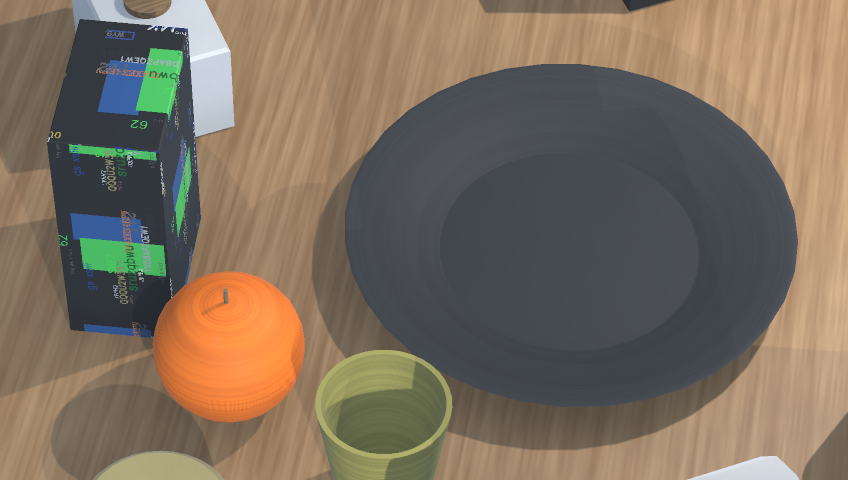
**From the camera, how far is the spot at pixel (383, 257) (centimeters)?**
It's 169 cm away.

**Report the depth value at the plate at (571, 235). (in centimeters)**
About 172 cm from the camera.

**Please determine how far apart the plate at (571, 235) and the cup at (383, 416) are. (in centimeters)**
Around 19 cm, point to point.

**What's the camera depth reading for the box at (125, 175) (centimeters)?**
Approximately 156 cm.

